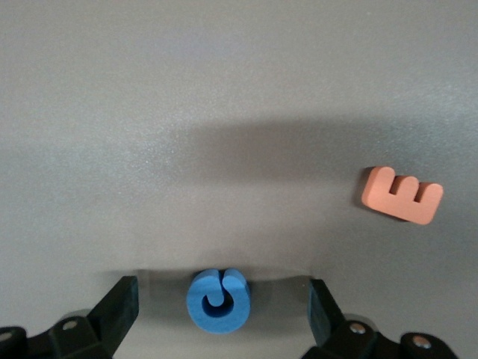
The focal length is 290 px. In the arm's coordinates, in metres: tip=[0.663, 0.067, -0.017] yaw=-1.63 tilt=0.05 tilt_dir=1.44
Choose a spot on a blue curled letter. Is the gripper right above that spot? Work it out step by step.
Blue curled letter: at (218, 303)
Going straight down, the gripper lands at: (223, 292)
Offset right in the image ≈ 0.000 m
Offset up in the image ≈ 0.003 m
Image right, in the arm's axes = (cos(yaw), sin(yaw)) = (cos(-1.63), sin(-1.63)) = (-0.059, -0.998)
Image up, in the arm's axes = (-sin(yaw), cos(yaw)) = (0.998, -0.059)
Move = offset right × image right + offset up × image up = 0.000 × (-0.059, -0.998) + 0.003 × (0.998, -0.059) = (0.003, 0.000) m
Target = tip + move = (0.663, 0.067) + (0.003, 0.000) = (0.666, 0.067) m
Length of the move = √(0.003² + 0.000²) = 0.003 m
Lined up (within 0.02 m)? 0.003 < 0.02, so yes
